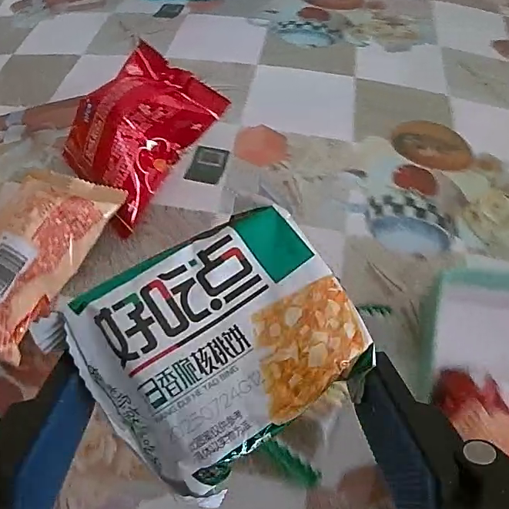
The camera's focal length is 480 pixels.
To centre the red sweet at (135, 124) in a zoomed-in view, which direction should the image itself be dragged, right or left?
right

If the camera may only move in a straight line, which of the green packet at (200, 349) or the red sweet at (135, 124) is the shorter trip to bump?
the green packet

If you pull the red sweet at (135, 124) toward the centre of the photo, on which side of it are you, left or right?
right

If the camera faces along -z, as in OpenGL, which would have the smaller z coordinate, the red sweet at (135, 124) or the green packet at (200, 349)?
the red sweet

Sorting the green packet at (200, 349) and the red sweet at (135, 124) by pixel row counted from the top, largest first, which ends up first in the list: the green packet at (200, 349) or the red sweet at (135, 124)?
the green packet

